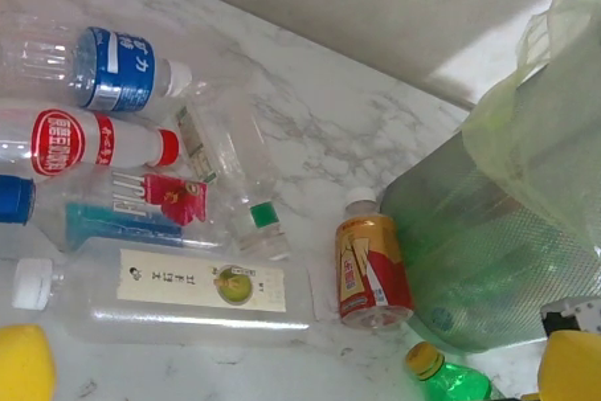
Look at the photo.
the white label at (166,290) approach-axis distance ahead of gripper: 18.9 cm
fingertips to the red label at (58,142): 30.2 cm
the blue label at (102,72) left or right of hand: Left
